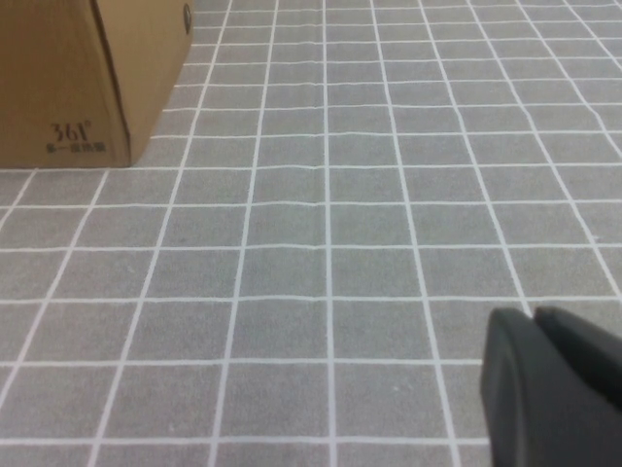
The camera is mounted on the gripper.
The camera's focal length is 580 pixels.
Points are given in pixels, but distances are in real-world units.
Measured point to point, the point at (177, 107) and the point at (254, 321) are 22.5 centimetres apart.
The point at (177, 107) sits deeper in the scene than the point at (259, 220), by 10.1 centimetres.
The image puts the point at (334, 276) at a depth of 31.3 centimetres.
